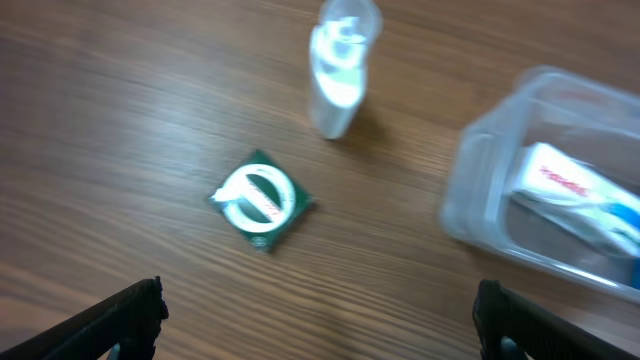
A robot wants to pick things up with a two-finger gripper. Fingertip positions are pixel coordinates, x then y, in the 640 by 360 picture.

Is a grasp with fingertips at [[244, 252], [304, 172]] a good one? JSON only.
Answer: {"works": true}

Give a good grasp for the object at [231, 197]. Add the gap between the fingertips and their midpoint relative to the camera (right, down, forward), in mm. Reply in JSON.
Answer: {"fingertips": [[228, 167], [297, 234]], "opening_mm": 84, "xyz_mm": [-51, 17, 285]}

